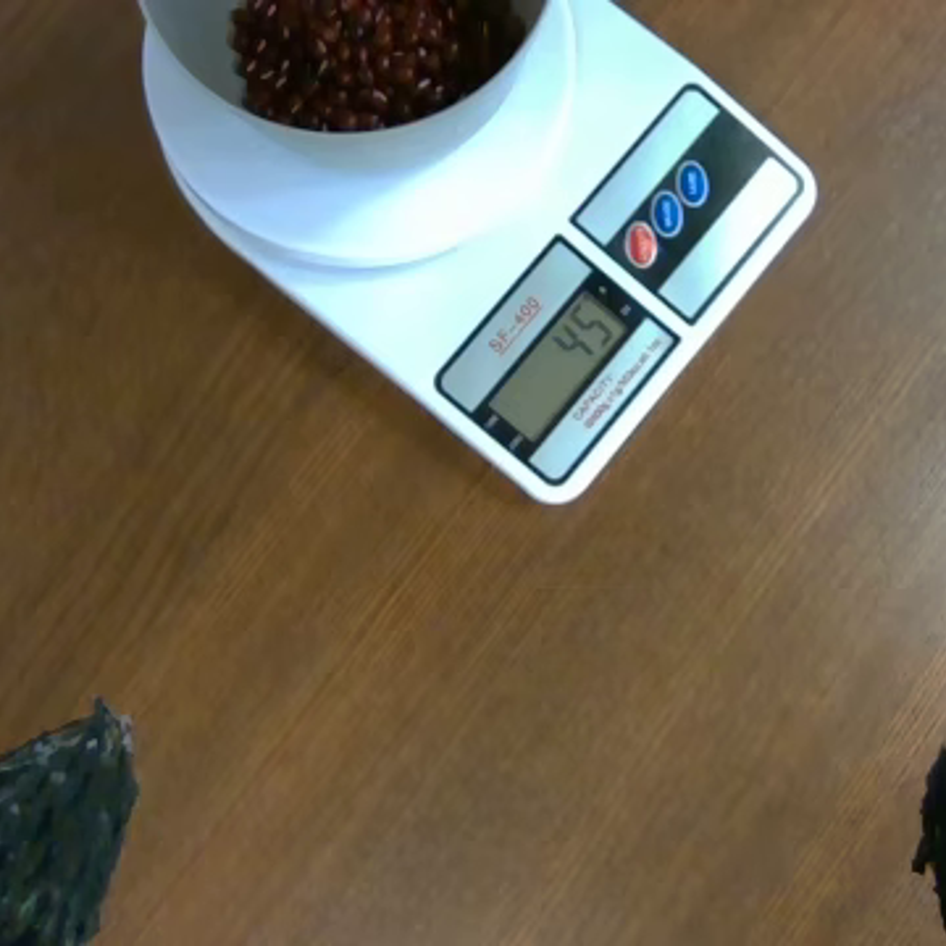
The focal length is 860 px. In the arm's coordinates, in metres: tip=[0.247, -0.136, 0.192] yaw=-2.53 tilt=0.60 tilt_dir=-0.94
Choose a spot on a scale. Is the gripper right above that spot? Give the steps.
Scale: at (526, 266)
Going straight down, the gripper lands at: (545, 655)
Error right in the picture ≈ -0.007 m
Error up in the picture ≈ 0.131 m
Picture right, in the arm's axes = (cos(yaw), sin(yaw)) = (cos(-2.53), sin(-2.53)) = (-0.819, -0.574)
Picture up, in the arm's axes = (-sin(yaw), cos(yaw)) = (0.574, -0.819)
Move = error right · picture right + error up · picture up = -0.007 · (-0.819, -0.574) + 0.131 · (0.574, -0.819) = (0.081, -0.103) m
Target = tip + move = (0.247, -0.136) + (0.081, -0.103) = (0.328, -0.239) m
Distance to move = √(0.081² + (-0.103)²) = 0.131 m
Lined up (within 0.02 m)? 0.131 ≥ 0.02, so no
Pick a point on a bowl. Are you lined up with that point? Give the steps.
Bowl: at (358, 153)
Going straight down, the gripper lands at: (545, 655)
Error right in the picture ≈ -0.053 m
Error up in the picture ≈ 0.144 m
Picture right, in the arm's axes = (cos(yaw), sin(yaw)) = (cos(-2.53), sin(-2.53)) = (-0.819, -0.574)
Picture up, in the arm's axes = (-sin(yaw), cos(yaw)) = (0.574, -0.819)
Move = error right · picture right + error up · picture up = -0.053 · (-0.819, -0.574) + 0.144 · (0.574, -0.819) = (0.126, -0.088) m
Target = tip + move = (0.247, -0.136) + (0.126, -0.088) = (0.373, -0.224) m
Distance to move = √(0.126² + (-0.088)²) = 0.154 m
Lined up (within 0.02 m)? 0.154 ≥ 0.02, so no
